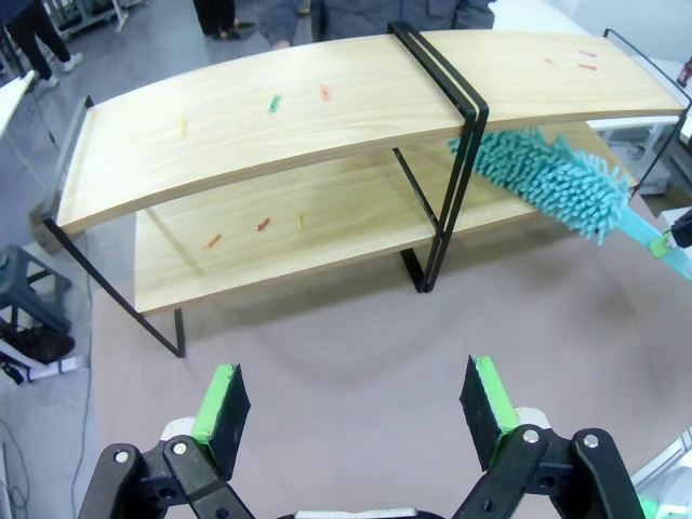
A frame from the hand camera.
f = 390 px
**Which object has the greater depth, the point at [423, 342] or the point at [355, 129]?**
the point at [423, 342]

**Which object has the greater depth, the point at [8, 214] or the point at [623, 243]?**
the point at [8, 214]

**Which object has the greater depth, the point at [106, 376] or the point at [55, 343]?**
the point at [55, 343]

